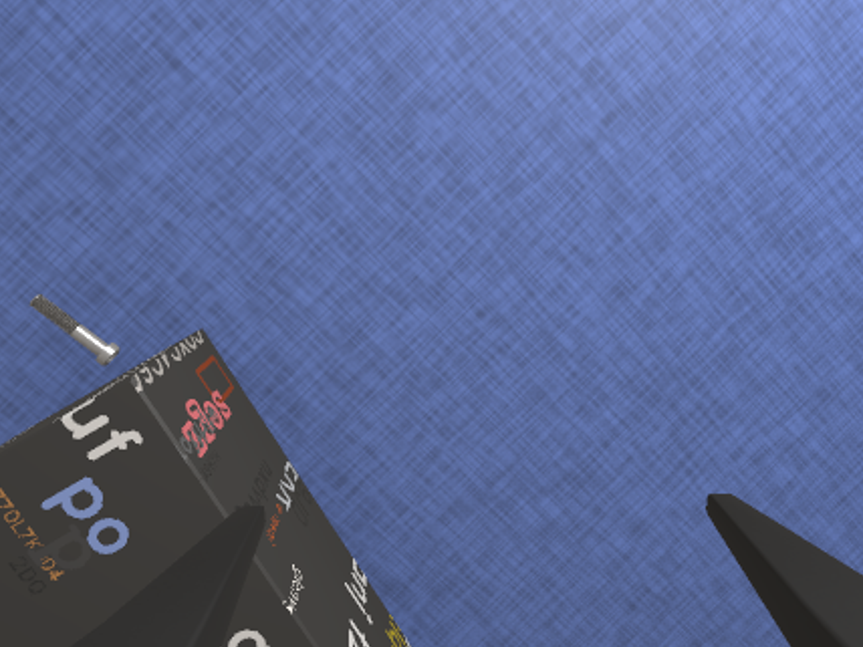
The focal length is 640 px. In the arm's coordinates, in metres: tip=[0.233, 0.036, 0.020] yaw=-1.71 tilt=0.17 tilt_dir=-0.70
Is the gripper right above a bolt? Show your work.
Bolt: pixel (75, 329)
Going straight down, the gripper lands at: (435, 377)
Error right in the picture ≈ -0.117 m
Error up in the picture ≈ 0.023 m
Picture right, in the arm's axes = (cos(yaw), sin(yaw)) = (cos(-1.71), sin(-1.71)) = (-0.139, -0.990)
Picture up, in the arm's axes = (-sin(yaw), cos(yaw)) = (0.990, -0.139)
Move = error right × picture right + error up × picture up = -0.117 × (-0.139, -0.990) + 0.023 × (0.990, -0.139) = (0.039, 0.113) m
New position = tip + move = (0.233, 0.036) + (0.039, 0.113) = (0.272, 0.149) m
Length of the move = √(0.039² + 0.113²) = 0.120 m
Lined up (within 0.02 m)? 0.120 ≥ 0.02, so no
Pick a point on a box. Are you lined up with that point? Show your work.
Box: pixel (132, 514)
Going straight down, the gripper lands at: (435, 377)
Error right in the picture ≈ -0.082 m
Error up in the picture ≈ -0.013 m
Picture right, in the arm's axes = (cos(yaw), sin(yaw)) = (cos(-1.71), sin(-1.71)) = (-0.139, -0.990)
Picture up, in the arm's axes = (-sin(yaw), cos(yaw)) = (0.990, -0.139)
Move = error right × picture right + error up × picture up = -0.082 × (-0.139, -0.990) + (-0.013) × (0.990, -0.139) = (-0.001, 0.083) m
New position = tip + move = (0.233, 0.036) + (-0.001, 0.083) = (0.232, 0.119) m
Length of the move = √((-0.001)² + 0.083²) = 0.083 m
Lined up (within 0.02 m)? 0.083 ≥ 0.02, so no
